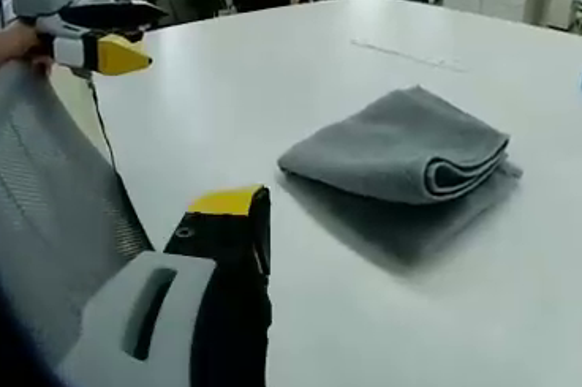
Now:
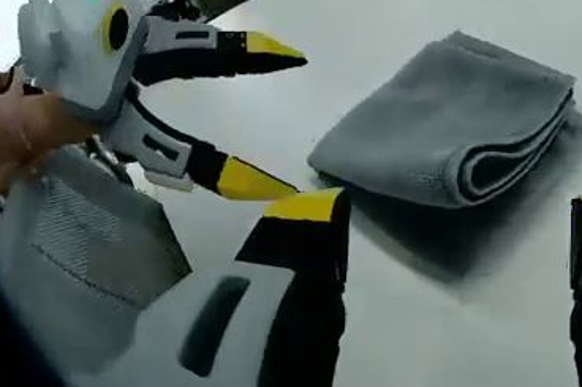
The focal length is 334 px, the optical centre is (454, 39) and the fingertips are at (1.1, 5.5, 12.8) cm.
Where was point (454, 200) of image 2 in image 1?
[421, 195]
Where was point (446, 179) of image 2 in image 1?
[414, 176]
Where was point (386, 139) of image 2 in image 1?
[354, 153]
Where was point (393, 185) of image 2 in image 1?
[362, 184]
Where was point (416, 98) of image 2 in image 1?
[379, 129]
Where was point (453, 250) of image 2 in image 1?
[402, 247]
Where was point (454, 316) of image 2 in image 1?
[405, 300]
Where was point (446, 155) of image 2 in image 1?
[414, 159]
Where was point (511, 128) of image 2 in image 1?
[460, 158]
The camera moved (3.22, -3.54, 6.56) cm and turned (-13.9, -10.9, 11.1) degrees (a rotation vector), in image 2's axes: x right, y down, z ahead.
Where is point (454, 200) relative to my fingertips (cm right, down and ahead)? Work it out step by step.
Match in image 1: (421, 195)
Lens distortion: significant, but it mostly cancels in the depth
Without the rotation = (421, 195) rotated by (13.9, 10.9, -11.1) degrees = (506, 103)
Shift in y = 103 - 200 = -97 px
Pixels from centre = 103 - 39 = 64 px
Depth = (focal length * move down - pixels from centre * move ahead) / shift = (334 * (-3.54) - 64 * 6.56) / (-97) = (-1182.36 - 419.84) / (-97) = -1602.2 / (-97) = 16.5 cm
Right of the camera ≈ 0.0 cm
Down from the camera ≈ 8.7 cm
Offset = (right, down, depth) - fingertips = (0.0, 8.7, 16.5) - (1.1, 5.5, 12.8) = (-1.1, 3.2, 3.7) cm
Is that point where the fingertips would close? no
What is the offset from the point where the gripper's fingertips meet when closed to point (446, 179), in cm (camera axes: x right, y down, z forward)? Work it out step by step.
Match in image 1: (414, 176)
Lens distortion: small
Without the rotation = (414, 176) rotated by (13.9, 10.9, -11.1) degrees = (496, 88)
Shift in y = 88 - 179 = -91 px
Pixels from centre = 88 - 39 = 49 px
Depth = (focal length * move down - pixels from centre * move ahead) / shift = (334 * (-3.54) - 49 * 6.56) / (-91) = (-1182.36 - 321.44) / (-91) = -1503.8 / (-91) = 16.5 cm
Right of the camera ≈ -0.4 cm
Down from the camera ≈ 7.4 cm
Offset = (right, down, depth) - fingertips = (-0.4, 7.4, 16.5) - (1.1, 5.5, 12.8) = (-1.5, 1.9, 3.7) cm
Is that point where the fingertips would close? no
